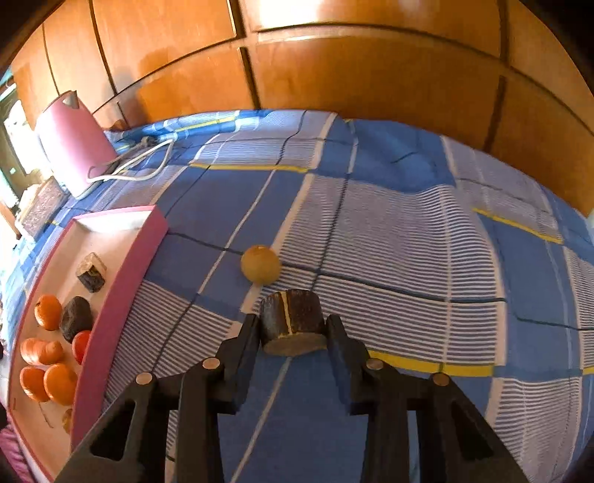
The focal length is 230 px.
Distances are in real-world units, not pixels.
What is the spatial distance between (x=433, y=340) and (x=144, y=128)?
0.61 metres

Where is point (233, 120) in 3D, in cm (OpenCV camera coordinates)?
(-10.2, -24.1, 33.6)

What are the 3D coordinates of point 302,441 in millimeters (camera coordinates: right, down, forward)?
(5, 96, 92)

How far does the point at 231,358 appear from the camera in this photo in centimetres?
8.0

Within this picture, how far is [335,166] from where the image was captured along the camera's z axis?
216 mm

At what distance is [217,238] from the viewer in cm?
18.6

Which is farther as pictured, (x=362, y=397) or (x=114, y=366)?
(x=114, y=366)

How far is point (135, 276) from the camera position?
0.16 metres

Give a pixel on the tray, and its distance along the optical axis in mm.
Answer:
[123, 282], 141 mm

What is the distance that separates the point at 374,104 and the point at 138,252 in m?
0.35

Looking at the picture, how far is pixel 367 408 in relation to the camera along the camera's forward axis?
62mm

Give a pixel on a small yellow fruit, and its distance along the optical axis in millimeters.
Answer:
(260, 264), 145 millimeters

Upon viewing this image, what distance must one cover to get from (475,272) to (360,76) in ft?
0.95

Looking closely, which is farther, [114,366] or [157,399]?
[114,366]

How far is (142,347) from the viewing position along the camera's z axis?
131 millimetres

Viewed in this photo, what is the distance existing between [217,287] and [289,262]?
0.179ft

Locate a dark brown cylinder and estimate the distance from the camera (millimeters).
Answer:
(291, 320), 105 millimeters

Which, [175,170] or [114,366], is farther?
[175,170]

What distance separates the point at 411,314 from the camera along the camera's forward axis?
0.418 ft

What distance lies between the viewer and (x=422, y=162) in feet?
0.61
